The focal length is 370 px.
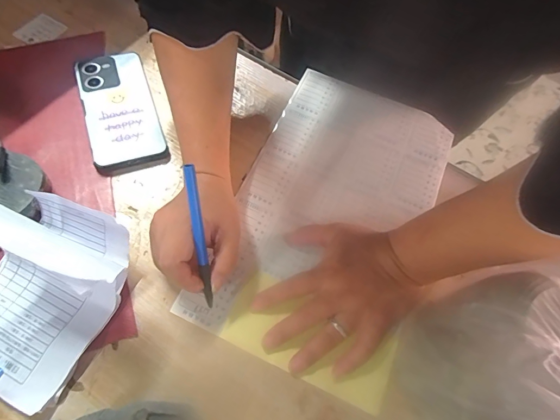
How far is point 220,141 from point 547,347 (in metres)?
0.289

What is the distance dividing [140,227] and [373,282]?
230mm

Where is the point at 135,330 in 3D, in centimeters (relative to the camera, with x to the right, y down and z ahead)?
(-12.9, 10.8, 31.5)

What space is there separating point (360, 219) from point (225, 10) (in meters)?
0.244

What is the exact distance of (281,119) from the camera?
457 millimetres

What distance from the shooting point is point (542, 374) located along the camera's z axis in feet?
0.715

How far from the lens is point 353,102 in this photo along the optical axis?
474 mm

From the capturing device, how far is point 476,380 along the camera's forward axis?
0.237m

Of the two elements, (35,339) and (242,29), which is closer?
(35,339)

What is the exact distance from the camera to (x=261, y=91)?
0.468 meters

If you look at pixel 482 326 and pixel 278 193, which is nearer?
pixel 482 326

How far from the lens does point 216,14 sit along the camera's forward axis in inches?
12.77

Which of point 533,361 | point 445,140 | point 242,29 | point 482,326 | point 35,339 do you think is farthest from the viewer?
point 445,140

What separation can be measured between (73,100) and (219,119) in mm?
206

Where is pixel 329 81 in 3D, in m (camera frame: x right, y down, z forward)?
(0.063, -0.165, 0.478)

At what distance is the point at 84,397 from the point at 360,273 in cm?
25.6

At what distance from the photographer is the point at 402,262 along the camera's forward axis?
1.092ft

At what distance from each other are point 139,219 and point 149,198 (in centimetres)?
2.6

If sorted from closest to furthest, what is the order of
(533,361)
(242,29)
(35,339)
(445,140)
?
(533,361)
(35,339)
(242,29)
(445,140)

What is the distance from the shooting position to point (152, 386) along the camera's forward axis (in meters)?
0.293

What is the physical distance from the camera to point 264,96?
1.528ft

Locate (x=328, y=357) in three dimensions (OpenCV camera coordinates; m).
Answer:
(0.041, 0.128, 0.319)

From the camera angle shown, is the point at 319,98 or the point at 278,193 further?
the point at 319,98
